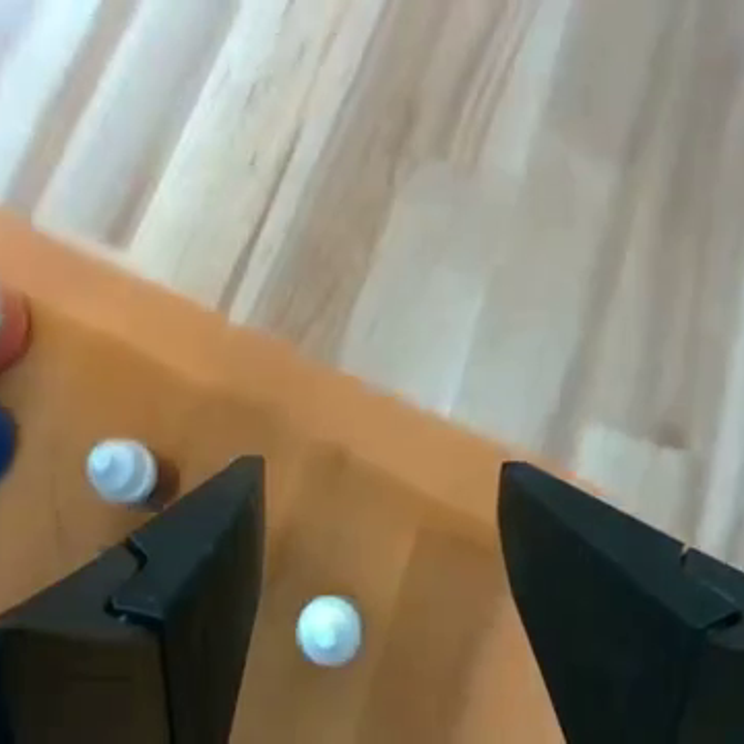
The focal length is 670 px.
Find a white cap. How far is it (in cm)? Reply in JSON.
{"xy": [331, 618], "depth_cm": 17.6}
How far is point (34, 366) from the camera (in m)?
0.243
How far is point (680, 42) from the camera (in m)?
0.269
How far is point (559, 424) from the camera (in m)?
0.230
